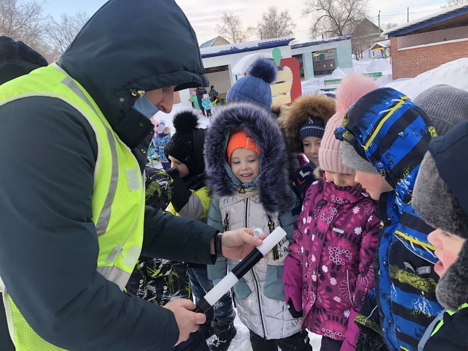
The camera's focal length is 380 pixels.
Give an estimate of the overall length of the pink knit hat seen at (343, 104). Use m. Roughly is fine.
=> about 0.3 meters
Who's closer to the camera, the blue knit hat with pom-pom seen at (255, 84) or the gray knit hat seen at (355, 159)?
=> the gray knit hat
